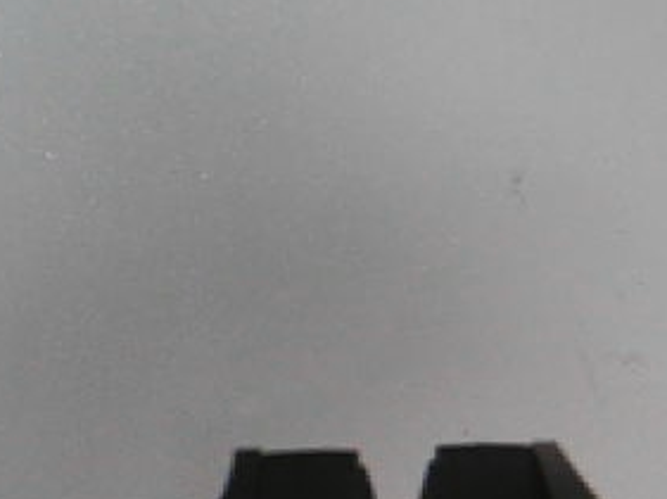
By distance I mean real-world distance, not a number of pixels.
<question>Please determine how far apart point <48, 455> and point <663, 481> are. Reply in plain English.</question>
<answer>Just about 173 mm.</answer>
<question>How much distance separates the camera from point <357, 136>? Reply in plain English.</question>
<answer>About 350 mm from the camera.</answer>
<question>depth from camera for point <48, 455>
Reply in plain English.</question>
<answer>334 mm.</answer>
